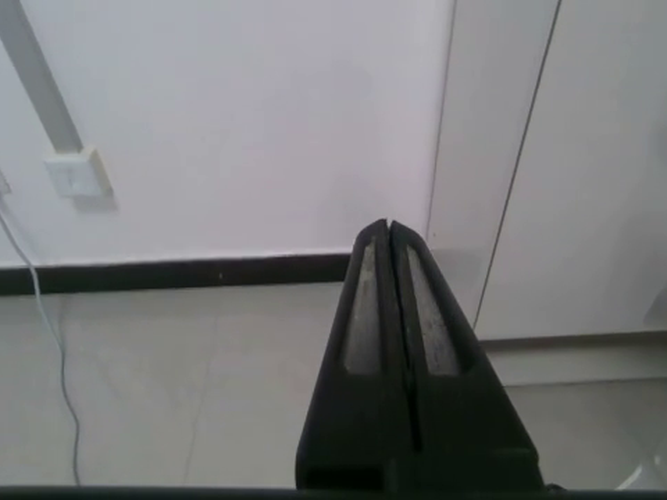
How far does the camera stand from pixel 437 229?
0.658m

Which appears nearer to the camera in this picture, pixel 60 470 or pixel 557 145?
pixel 557 145

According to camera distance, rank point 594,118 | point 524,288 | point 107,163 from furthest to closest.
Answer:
point 107,163 > point 524,288 > point 594,118

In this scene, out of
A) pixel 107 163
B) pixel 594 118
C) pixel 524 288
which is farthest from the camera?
pixel 107 163

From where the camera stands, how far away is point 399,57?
564mm

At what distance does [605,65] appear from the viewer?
0.347 meters

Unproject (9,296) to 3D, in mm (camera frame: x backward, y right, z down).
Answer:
(-744, -528, 76)

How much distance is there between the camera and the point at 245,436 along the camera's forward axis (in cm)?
59.9

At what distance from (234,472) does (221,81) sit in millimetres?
493

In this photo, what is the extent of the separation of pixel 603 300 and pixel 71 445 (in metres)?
0.702

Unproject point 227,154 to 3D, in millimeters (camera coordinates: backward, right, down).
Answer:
(-629, -147, -131)

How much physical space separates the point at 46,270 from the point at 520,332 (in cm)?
70.8

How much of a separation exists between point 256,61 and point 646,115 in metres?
0.425

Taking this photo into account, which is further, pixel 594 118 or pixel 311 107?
pixel 311 107

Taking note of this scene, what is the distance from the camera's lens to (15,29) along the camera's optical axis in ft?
1.698

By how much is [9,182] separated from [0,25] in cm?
21.5

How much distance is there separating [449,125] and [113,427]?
1.950ft

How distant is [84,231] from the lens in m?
0.687

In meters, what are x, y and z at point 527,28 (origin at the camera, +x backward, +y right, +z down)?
(-0.347, 0.151, -0.173)

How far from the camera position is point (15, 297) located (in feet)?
2.463

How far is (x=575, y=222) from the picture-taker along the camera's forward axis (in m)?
0.448

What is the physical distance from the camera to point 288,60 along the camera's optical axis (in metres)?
0.562

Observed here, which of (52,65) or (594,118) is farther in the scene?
(52,65)
